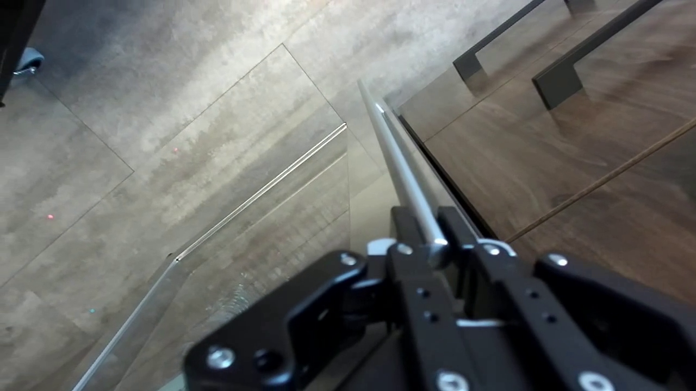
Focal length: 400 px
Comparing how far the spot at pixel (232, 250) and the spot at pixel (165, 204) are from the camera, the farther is the spot at pixel (165, 204).
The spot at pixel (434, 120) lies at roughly 59.3cm from the camera.
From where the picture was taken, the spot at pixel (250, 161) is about 93.2cm away.
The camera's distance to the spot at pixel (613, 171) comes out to 26.2cm.
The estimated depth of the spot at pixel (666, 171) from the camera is 23.3cm.
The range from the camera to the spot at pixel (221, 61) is 84.7cm.
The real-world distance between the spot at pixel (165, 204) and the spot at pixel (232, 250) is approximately 28.5cm.
